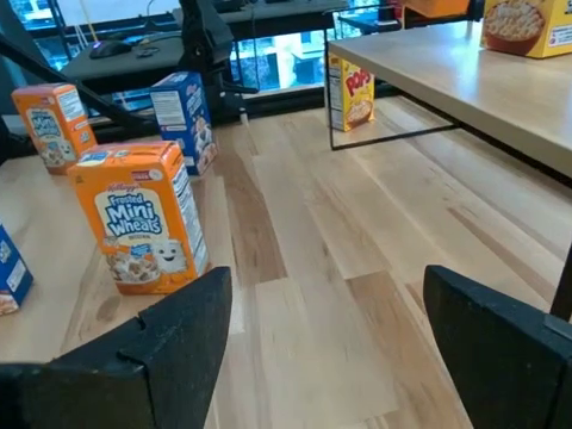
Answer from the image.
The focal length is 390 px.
Between the surface at x=234, y=358 and the surface at x=199, y=148, the distance is 32.8 cm.
Of the surface at x=116, y=93 and the surface at x=199, y=148, the camera is closer to the surface at x=199, y=148.
The surface at x=116, y=93 lies at a distance from the surface at x=499, y=103 of about 100.0 cm.
The z-distance from the camera to the surface at x=234, y=358 is 27.2 cm.
Going straight from the surface at x=521, y=201 to the surface at x=278, y=398 covers 32.1 cm.
The distance between the lens and the surface at x=278, y=398 is 24.1 cm.
